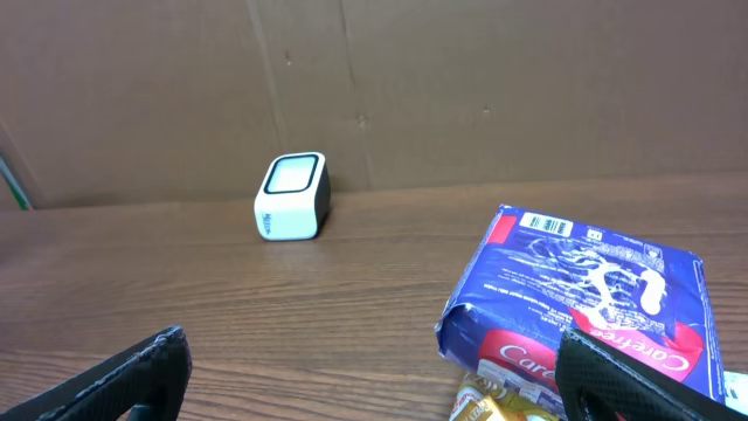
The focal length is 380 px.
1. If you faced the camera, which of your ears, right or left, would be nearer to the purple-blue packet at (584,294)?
Left
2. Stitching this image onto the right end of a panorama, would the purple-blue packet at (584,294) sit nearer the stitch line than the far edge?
No
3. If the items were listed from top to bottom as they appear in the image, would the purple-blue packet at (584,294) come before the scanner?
No
